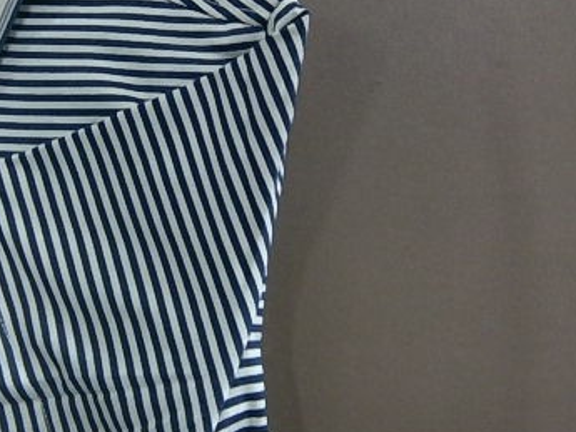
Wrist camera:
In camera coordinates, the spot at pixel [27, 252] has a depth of 312 mm.
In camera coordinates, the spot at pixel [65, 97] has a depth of 318 mm.
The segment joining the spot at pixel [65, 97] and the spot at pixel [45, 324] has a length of 95 mm.
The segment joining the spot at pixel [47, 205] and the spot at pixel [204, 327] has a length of 84 mm.
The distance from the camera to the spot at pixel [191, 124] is 310 mm.
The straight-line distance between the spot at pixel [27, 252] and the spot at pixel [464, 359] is 177 mm.
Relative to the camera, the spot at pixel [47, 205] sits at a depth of 315 mm.
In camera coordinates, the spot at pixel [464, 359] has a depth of 304 mm.
